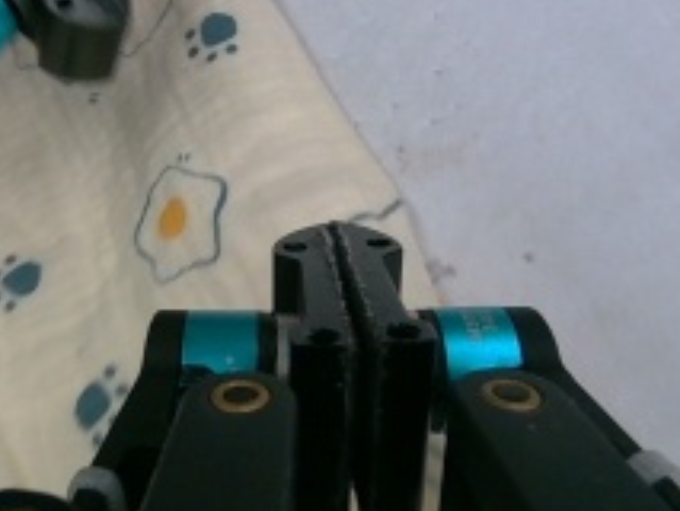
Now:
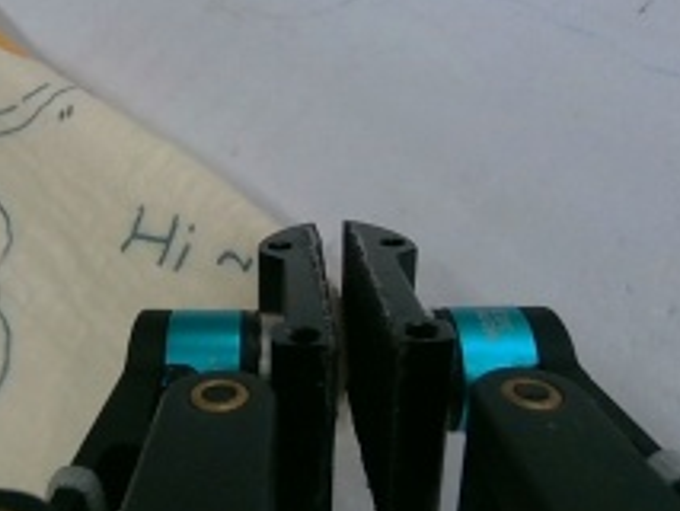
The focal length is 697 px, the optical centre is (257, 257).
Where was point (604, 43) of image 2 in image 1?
out of view
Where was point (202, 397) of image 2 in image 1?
on the gripper
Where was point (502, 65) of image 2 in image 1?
out of view
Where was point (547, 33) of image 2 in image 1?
out of view
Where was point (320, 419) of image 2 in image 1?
on the gripper
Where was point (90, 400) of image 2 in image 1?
out of view
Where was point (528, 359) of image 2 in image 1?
on the gripper
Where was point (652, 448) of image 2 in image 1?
on the gripper
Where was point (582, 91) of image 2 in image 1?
out of view
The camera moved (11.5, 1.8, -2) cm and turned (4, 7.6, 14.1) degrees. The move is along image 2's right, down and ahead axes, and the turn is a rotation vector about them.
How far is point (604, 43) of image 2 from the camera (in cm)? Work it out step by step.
Same point in image 1: out of view, so can't triangulate
Depth by eye ≈ 14.6 cm
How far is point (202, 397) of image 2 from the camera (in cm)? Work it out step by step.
Same point in image 1: it moves with the camera, so can't triangulate
Depth by eye ≈ 7.0 cm
